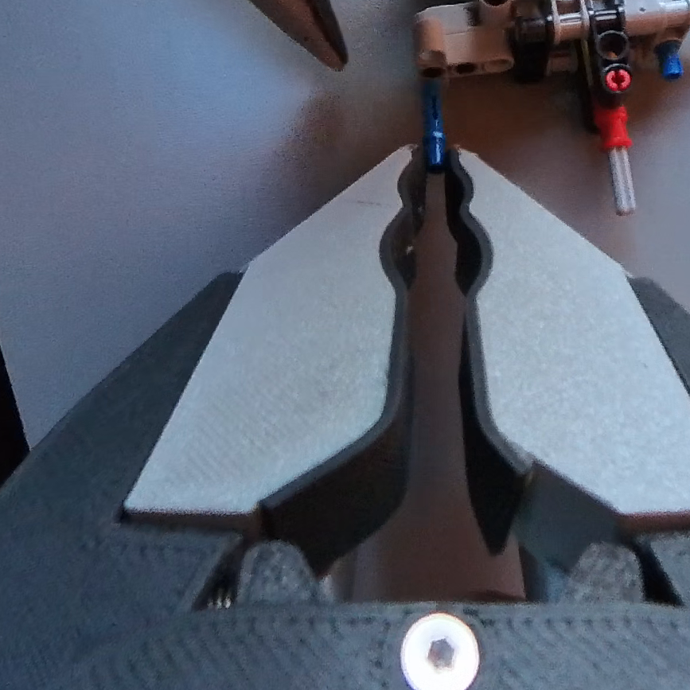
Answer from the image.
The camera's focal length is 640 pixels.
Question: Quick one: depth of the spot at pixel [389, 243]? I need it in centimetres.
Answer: About 10.3 cm from the camera.

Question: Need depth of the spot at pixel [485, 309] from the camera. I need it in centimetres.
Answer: Depth: 8.9 cm.

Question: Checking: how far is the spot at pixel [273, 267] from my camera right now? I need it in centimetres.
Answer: Its depth is about 9.9 cm.

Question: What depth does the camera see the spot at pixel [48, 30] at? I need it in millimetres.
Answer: Around 177 mm.

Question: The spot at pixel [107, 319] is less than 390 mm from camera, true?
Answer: yes

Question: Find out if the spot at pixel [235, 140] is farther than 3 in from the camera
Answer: yes

